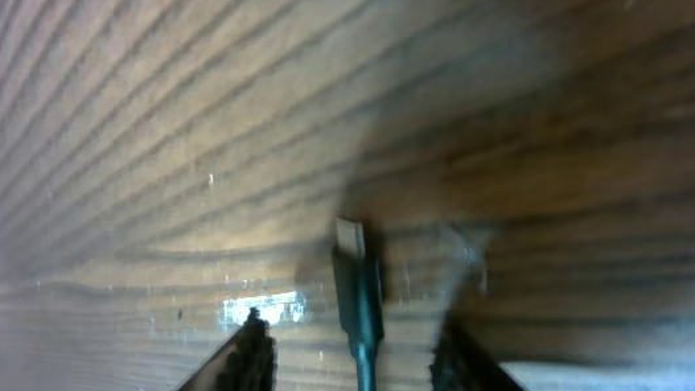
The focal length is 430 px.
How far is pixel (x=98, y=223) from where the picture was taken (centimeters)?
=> 14.5 centimeters.
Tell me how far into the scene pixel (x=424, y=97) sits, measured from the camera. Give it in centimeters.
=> 7.5 centimeters.
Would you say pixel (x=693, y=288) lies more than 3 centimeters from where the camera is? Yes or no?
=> Yes.
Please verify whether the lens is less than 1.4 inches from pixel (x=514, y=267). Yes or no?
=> No.
